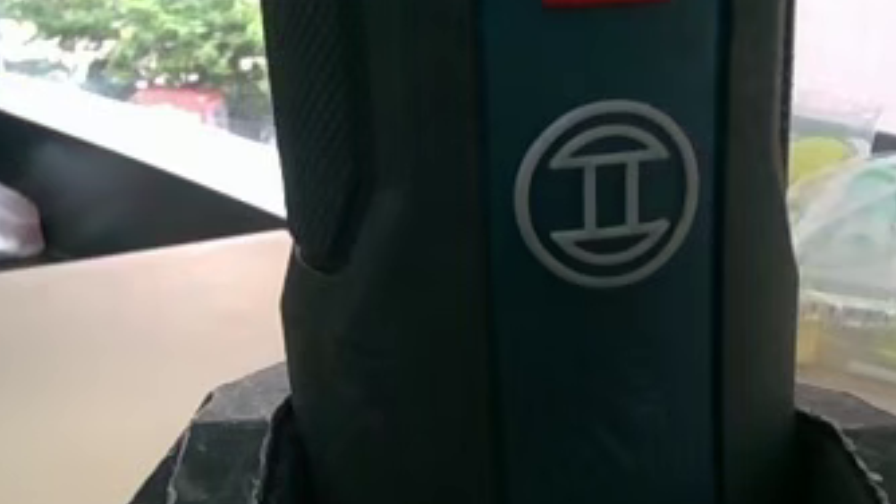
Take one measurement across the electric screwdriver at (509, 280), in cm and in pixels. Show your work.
True span ≈ 3.3 cm
Edges: (288, 280), (792, 280)
Span in pixels = 792 − 288 = 504 px
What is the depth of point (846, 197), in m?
0.59
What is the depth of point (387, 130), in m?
0.06
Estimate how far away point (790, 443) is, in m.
0.08
